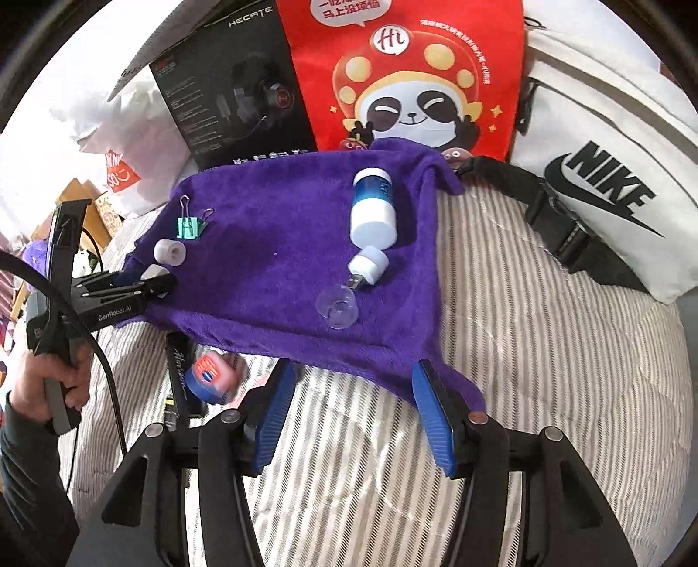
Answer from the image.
<question>depth from camera for pixel (321, 430)
No need to be exact.</question>
<answer>roughly 157 mm</answer>
<question>nearer the camera? pixel (176, 423) or pixel (517, 227)</question>
<answer>pixel (176, 423)</answer>
<question>Estimate the distance between the camera and pixel (460, 276). No need to be exact.</question>
<answer>roughly 200 mm</answer>
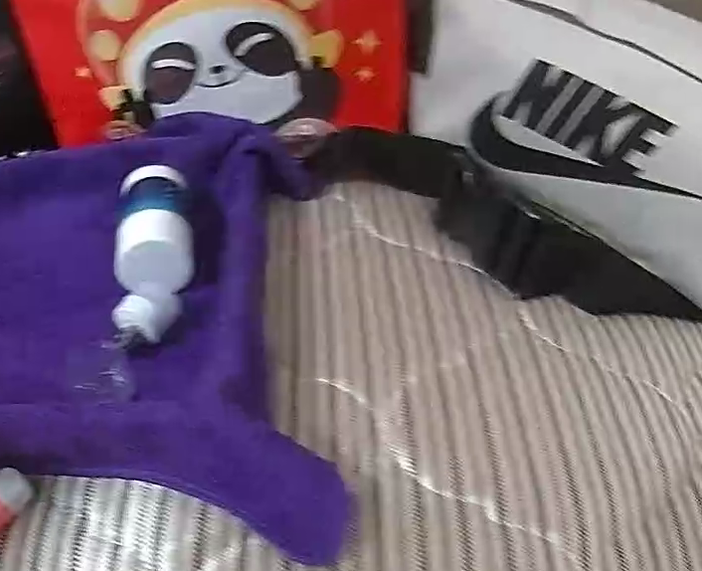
<question>depth from camera for pixel (97, 157)
No need to be exact.</question>
<answer>roughly 344 mm</answer>
<question>Estimate the distance between the camera and pixel (679, 258). No need to be exact.</question>
<answer>roughly 295 mm</answer>
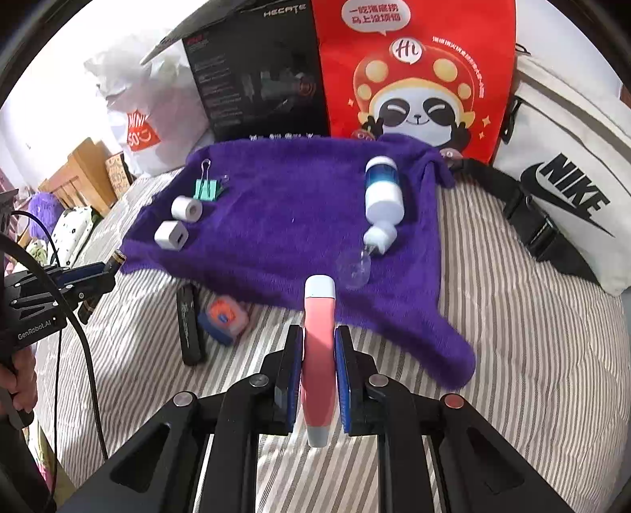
<question>depth from camera for pixel (415, 384)
No need to be exact.</question>
<answer>roughly 145 mm</answer>
<question>Estimate the distance between the camera and pixel (408, 145). No need to be exact.</question>
<answer>roughly 248 mm</answer>
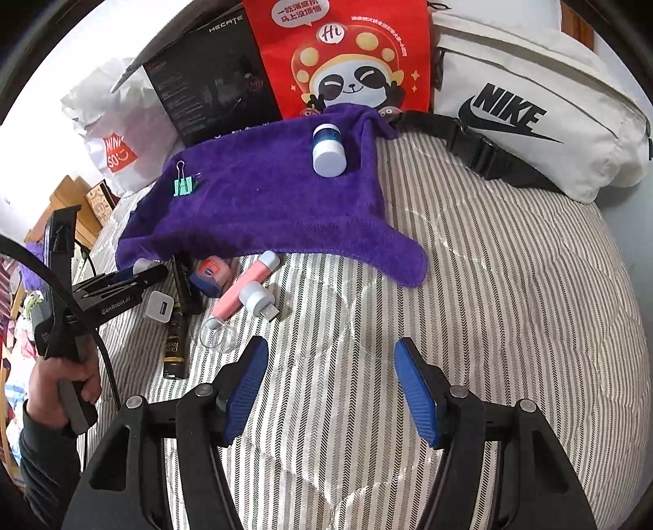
<question>depth from camera for pixel (192, 352)
No need to be exact.</question>
<answer>roughly 192 mm</answer>
<question>Estimate the distance between the camera and pixel (182, 195). No need to be exact.</question>
<answer>roughly 317 mm</answer>
